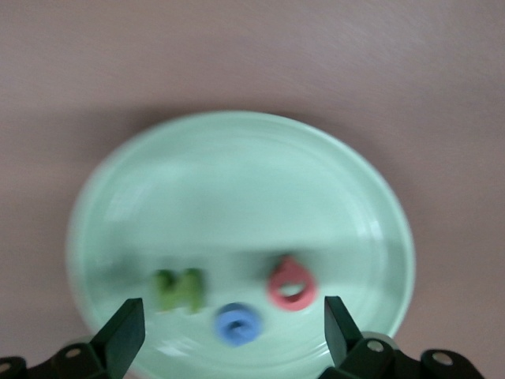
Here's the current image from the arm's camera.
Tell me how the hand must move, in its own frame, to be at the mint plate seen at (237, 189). 0 cm to the right, 6 cm up and 2 cm forward
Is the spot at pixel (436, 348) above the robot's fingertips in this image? no
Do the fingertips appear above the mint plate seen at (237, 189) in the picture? no
